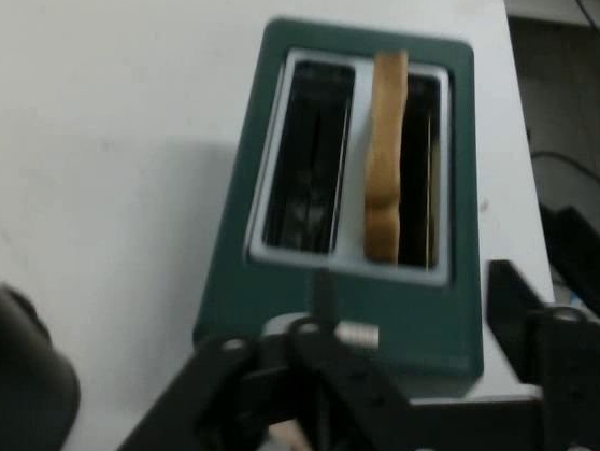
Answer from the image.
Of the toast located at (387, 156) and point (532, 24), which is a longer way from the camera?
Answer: point (532, 24)
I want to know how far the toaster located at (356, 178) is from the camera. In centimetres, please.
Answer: about 31.8 centimetres
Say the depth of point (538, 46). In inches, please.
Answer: about 58.7 inches
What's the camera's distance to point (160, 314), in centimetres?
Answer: about 44.0 centimetres
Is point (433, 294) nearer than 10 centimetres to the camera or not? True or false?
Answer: false
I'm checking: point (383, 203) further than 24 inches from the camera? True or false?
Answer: false
